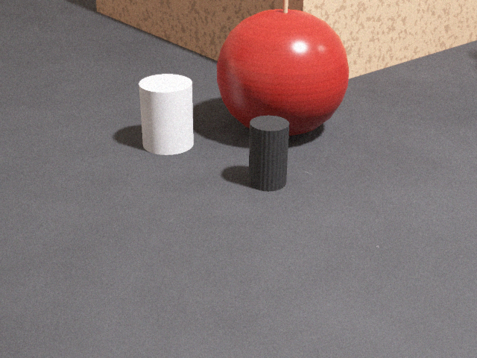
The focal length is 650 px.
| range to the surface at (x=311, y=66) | 31.3 centimetres |
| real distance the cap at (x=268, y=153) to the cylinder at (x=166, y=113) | 6.1 centimetres |
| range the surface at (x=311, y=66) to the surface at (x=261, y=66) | 2.4 centimetres |
